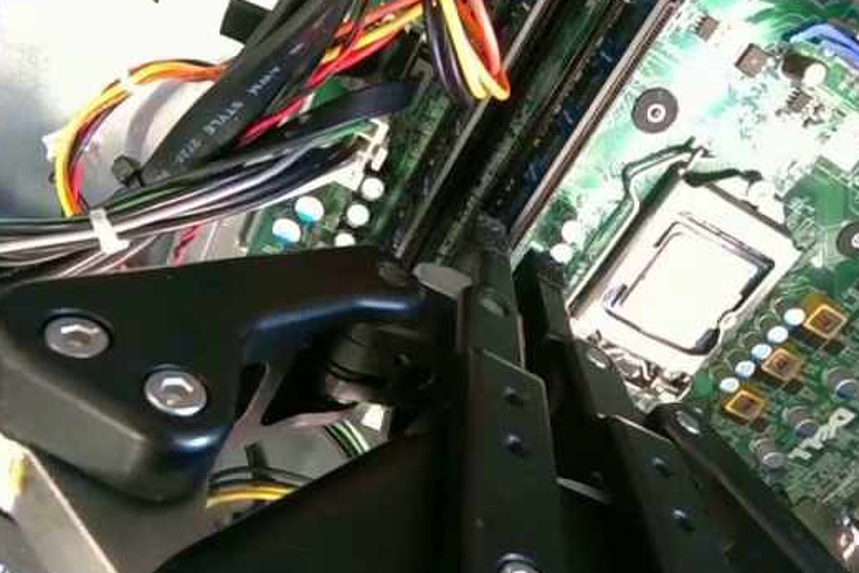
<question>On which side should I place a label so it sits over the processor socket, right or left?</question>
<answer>right</answer>
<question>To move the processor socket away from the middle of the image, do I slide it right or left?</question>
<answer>right</answer>
